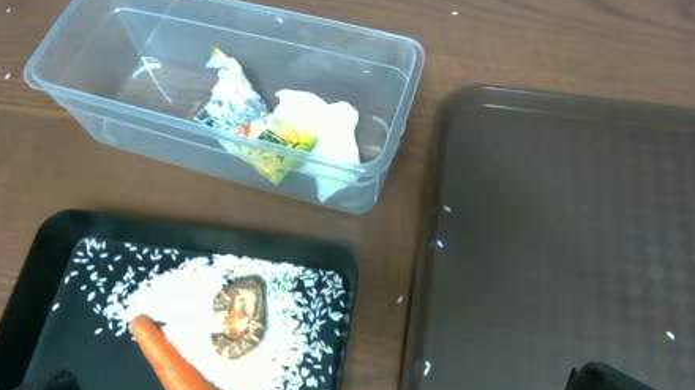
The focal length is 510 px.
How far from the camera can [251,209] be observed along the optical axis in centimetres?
46.0

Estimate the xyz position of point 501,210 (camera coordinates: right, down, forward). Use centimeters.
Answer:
(13.3, 1.4, 45.2)

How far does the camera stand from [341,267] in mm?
426

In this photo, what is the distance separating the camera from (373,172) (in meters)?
0.369

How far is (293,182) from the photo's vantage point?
1.428 ft

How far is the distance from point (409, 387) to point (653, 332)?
194mm

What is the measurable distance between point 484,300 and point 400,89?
0.618ft

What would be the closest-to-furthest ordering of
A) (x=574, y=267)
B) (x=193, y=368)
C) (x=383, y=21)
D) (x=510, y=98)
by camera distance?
(x=193, y=368)
(x=574, y=267)
(x=510, y=98)
(x=383, y=21)

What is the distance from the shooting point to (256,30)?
46.1 centimetres

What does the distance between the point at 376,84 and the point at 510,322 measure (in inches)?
9.17

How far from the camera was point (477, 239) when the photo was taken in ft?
1.444

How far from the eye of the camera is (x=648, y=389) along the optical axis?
8.1 centimetres

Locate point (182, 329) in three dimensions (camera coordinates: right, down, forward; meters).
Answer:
(-0.132, 0.107, 0.399)

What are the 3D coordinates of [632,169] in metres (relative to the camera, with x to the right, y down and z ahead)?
(0.253, -0.022, 0.466)

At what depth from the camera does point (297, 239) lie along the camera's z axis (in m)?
0.424

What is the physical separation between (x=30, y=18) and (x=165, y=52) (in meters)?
0.197

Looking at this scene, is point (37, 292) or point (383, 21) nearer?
point (37, 292)

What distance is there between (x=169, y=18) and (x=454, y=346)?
0.387 metres

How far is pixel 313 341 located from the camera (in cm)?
40.2

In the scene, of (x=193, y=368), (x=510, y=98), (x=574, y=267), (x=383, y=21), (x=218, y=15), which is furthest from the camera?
(x=383, y=21)

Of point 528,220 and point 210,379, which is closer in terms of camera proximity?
point 210,379

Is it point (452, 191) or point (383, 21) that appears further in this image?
point (383, 21)

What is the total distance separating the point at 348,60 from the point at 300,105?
0.203ft
